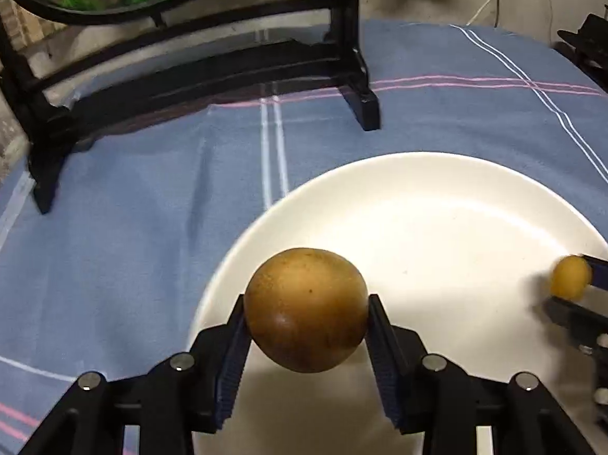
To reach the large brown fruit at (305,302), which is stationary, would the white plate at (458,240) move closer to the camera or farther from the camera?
closer

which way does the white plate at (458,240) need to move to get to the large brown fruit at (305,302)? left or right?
left

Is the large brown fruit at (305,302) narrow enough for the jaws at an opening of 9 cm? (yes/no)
yes

